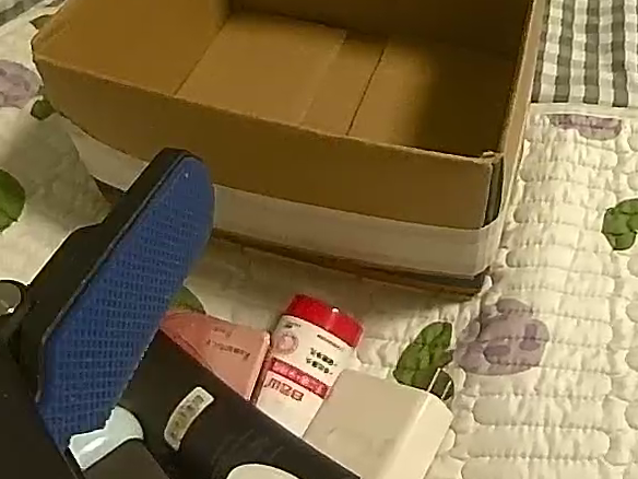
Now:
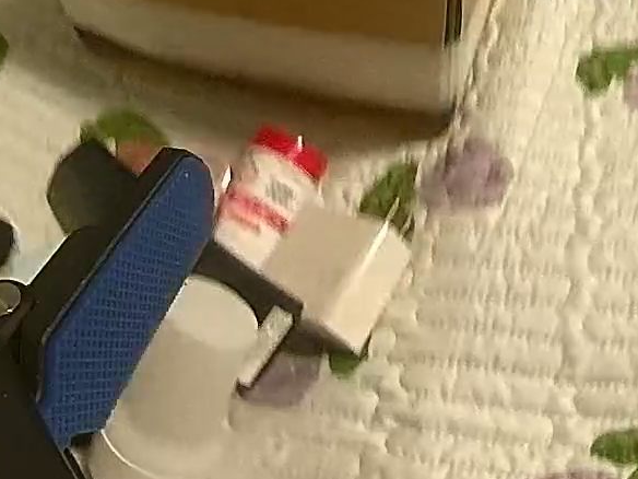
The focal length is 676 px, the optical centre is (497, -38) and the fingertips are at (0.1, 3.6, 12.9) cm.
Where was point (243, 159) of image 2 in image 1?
[278, 328]
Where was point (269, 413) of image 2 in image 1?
out of view
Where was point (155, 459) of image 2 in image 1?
out of view
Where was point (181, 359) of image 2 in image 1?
out of view
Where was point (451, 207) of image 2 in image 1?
[489, 371]
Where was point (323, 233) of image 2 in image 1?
[365, 401]
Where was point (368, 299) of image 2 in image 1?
[414, 462]
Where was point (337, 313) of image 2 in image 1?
out of view
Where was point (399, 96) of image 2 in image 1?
[432, 266]
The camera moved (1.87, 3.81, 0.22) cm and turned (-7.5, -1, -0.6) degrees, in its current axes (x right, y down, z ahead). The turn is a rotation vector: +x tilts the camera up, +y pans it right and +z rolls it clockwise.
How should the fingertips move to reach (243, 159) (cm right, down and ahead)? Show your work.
In image 1: (278, 328)
Lens distortion: too large to triangulate
Estimated depth ≈ 27.4 cm
Right of the camera ≈ -11.2 cm
Down from the camera ≈ 8.7 cm
Offset = (right, down, depth) − fingertips = (-11.2, 8.7, 27.4) − (0.1, 3.6, 12.9) = (-11.3, 5.1, 14.5) cm
Between the fingers? no
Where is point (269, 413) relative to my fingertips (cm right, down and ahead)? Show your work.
In image 1: out of view, so can't triangulate
Estimated depth ≈ 19.7 cm
Right of the camera ≈ -8.4 cm
Down from the camera ≈ 16.6 cm
Offset = (right, down, depth) − fingertips = (-8.4, 16.6, 19.7) − (0.1, 3.6, 12.9) = (-8.5, 13.0, 6.8) cm
Between the fingers? no
